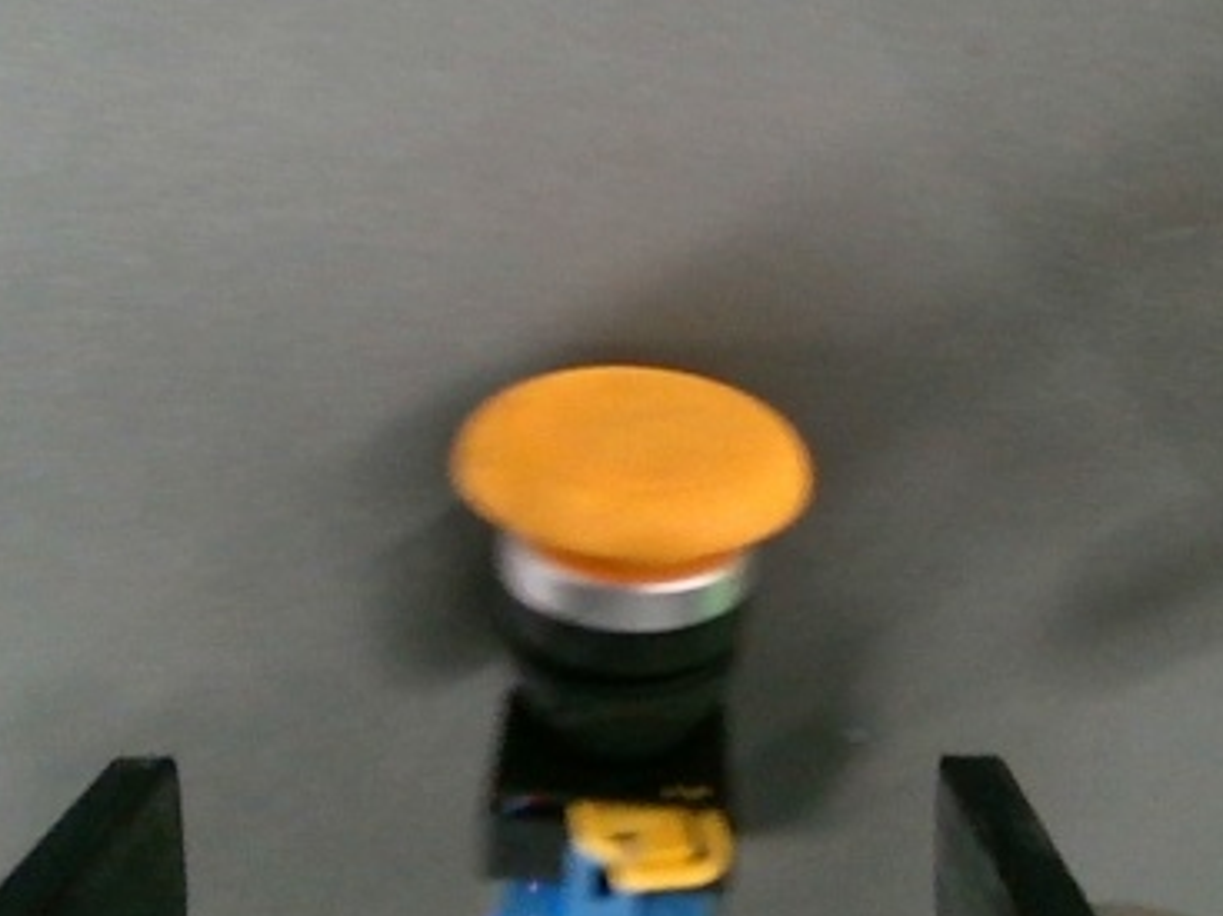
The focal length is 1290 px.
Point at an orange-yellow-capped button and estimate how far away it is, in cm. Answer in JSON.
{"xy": [644, 474], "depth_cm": 14.0}
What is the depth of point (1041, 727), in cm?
18.1
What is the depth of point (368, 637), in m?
0.179
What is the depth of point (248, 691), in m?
0.183
